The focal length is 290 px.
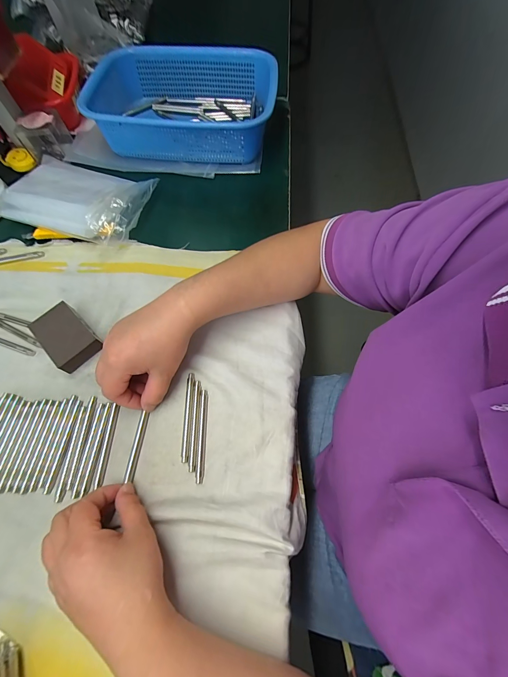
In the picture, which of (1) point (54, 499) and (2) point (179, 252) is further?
(2) point (179, 252)

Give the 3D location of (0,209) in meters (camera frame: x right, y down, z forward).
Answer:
(-0.379, -0.193, 0.441)

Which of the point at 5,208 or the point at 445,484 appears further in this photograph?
the point at 5,208

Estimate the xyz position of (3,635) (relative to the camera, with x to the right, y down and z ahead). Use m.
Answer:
(-0.217, 0.258, 0.256)

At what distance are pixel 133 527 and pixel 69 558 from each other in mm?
47

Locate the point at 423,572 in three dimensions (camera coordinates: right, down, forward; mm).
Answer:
(111, 153, 193)

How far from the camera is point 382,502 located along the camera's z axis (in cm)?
23.5

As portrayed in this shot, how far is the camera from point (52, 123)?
482mm

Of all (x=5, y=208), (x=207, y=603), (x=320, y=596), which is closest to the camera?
(x=207, y=603)

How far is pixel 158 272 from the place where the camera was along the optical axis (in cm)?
40.2

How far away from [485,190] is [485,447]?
184 mm

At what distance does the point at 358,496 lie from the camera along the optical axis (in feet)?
0.86

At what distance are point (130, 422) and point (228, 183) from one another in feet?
1.28

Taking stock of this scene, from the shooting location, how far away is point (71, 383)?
1.134 ft

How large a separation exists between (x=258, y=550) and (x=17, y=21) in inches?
42.74

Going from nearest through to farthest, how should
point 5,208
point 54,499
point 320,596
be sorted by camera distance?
point 54,499 < point 320,596 < point 5,208

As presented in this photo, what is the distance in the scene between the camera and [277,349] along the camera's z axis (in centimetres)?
35.3

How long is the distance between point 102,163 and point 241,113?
0.27m

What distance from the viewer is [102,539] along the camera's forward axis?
23.1 centimetres

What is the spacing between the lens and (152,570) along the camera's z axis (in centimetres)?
23.2

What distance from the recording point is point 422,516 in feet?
0.66

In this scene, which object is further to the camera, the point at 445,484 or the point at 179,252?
the point at 179,252

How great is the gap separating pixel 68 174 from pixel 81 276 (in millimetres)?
193
